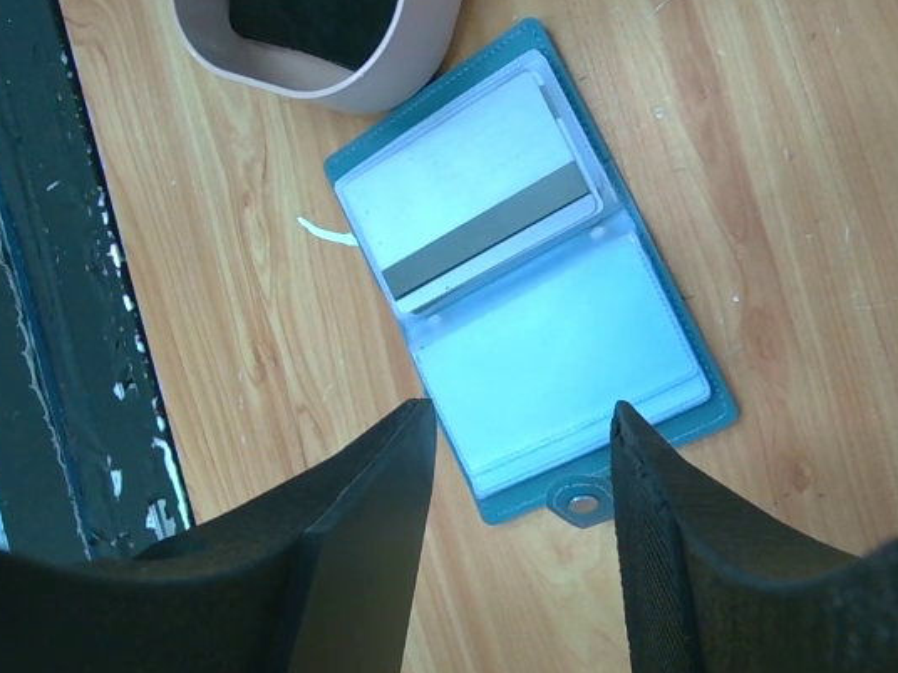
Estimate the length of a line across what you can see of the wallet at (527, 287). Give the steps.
Real span ≈ 9.9 cm
Edge pixels: (408, 348), (645, 229)
Apparent span = √((645 - 408)² + (348 - 229)²) = 265 px
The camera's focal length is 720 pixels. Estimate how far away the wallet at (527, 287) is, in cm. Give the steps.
Distance from the camera = focal length × real span / apparent span = 720 × 9.9 / 265 = 26.9 cm
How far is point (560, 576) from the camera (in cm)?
27.1
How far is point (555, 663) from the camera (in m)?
0.274
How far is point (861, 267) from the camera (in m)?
0.231
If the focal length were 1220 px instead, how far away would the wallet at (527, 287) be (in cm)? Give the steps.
Distance from the camera = focal length × real span / apparent span = 1220 × 9.9 / 265 = 45.6 cm
